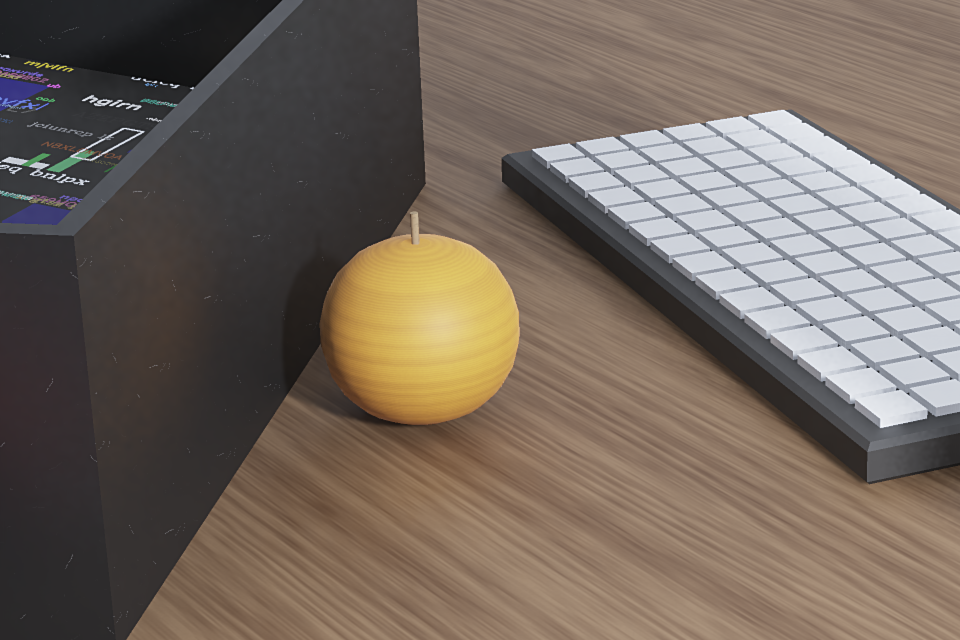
The keyboard near <782, 271> is how far from the camera?
Answer: Around 34.7 inches
If I'm looking through this camera, how far away is the spot at <33, 190>?
Answer: Around 33.6 inches
Estimate, in the real 3D scene, the distance from the spot at <898, 102> to the keyboard near <782, 271>.
Answer: Around 9.8 inches
If you measured straight from the spot at <109, 624> to the spot at <315, 161> with a ruler, what would you get?
Answer: Around 9.0 inches
How big is the depth gap between the spot at <315, 161> and the spot at <109, 624>?
Answer: Around 7.1 inches
